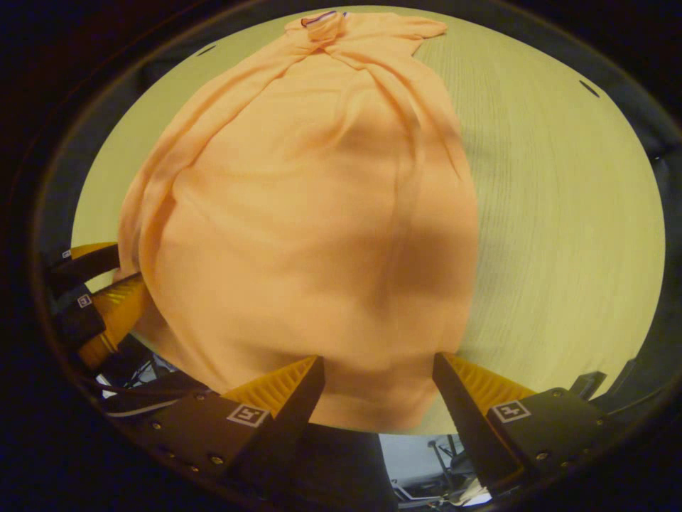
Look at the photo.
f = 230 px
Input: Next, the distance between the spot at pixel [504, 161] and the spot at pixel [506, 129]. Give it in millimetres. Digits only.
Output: 37
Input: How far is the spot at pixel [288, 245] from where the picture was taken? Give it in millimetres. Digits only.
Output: 121
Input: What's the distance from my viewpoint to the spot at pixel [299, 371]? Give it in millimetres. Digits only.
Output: 110
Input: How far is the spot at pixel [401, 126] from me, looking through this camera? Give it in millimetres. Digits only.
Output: 109
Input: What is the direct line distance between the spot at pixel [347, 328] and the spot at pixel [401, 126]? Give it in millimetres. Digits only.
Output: 135
